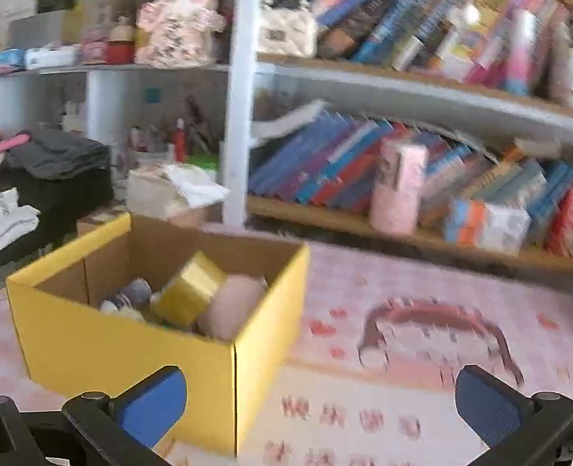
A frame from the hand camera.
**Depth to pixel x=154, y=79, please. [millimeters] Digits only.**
1131

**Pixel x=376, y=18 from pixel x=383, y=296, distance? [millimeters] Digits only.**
505

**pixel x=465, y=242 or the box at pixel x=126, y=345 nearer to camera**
box at pixel x=126, y=345

